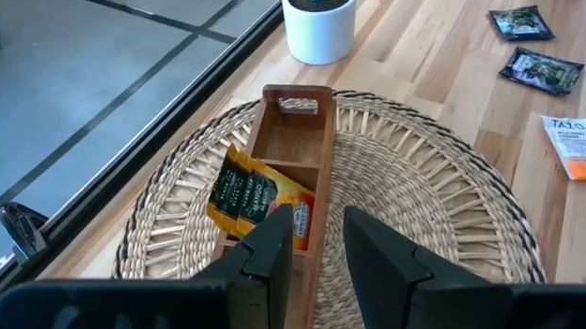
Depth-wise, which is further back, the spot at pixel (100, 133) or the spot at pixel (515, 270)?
the spot at pixel (100, 133)
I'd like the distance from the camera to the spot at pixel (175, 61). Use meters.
1.87 m
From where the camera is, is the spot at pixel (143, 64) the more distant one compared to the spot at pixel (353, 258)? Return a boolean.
true
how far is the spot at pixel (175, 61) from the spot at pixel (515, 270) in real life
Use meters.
2.00 m
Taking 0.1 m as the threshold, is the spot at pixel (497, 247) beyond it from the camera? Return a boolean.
true
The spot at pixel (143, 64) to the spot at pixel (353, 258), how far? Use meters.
2.12 m
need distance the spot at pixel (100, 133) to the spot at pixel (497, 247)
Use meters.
1.80 m
